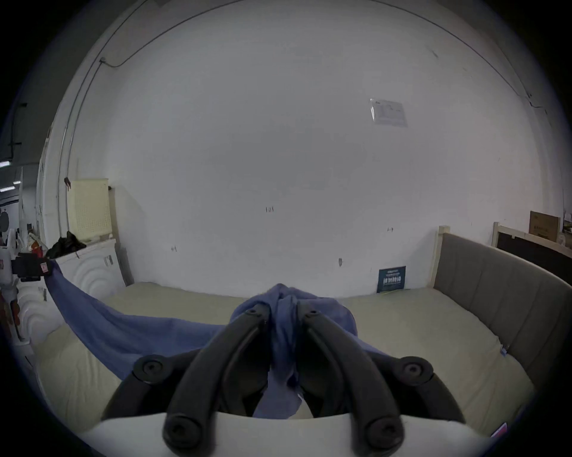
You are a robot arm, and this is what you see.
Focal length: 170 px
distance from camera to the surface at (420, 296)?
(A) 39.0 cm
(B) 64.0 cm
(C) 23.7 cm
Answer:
B
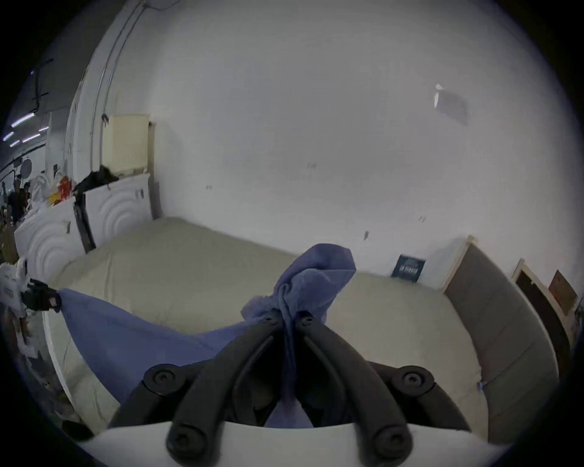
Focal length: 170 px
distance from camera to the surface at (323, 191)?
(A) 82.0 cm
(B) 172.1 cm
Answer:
A
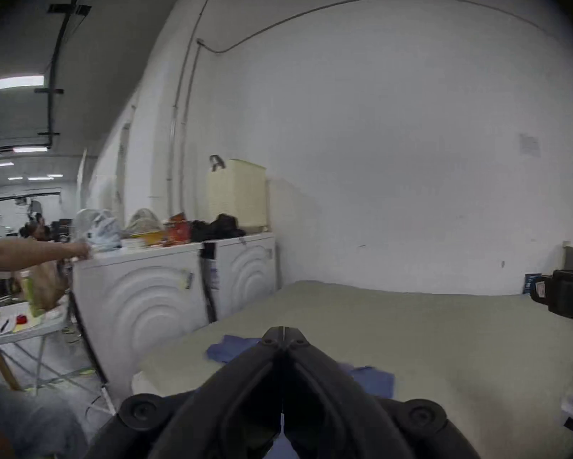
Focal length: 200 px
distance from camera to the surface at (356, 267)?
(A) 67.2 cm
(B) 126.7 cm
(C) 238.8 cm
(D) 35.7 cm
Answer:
B
